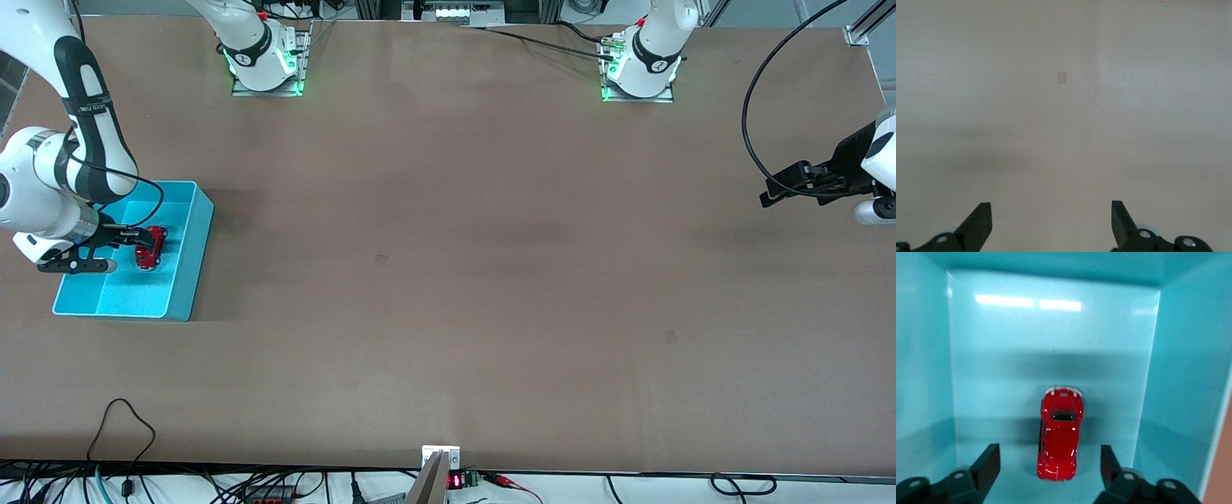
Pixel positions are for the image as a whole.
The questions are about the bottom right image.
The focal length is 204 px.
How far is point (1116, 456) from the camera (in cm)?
25.6
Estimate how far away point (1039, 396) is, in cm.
23.1
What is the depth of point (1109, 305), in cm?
21.4
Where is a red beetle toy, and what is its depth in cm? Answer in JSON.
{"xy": [1059, 433], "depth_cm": 20.2}
